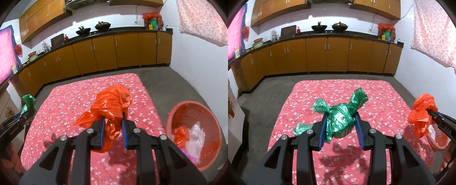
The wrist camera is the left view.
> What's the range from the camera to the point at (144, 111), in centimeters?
27
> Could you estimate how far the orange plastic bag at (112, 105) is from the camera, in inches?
4
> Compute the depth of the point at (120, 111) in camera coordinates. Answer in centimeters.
10
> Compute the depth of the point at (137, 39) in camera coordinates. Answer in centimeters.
127
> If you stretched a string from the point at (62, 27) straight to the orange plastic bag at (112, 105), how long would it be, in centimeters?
240
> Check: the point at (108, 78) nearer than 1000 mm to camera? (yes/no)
Yes.
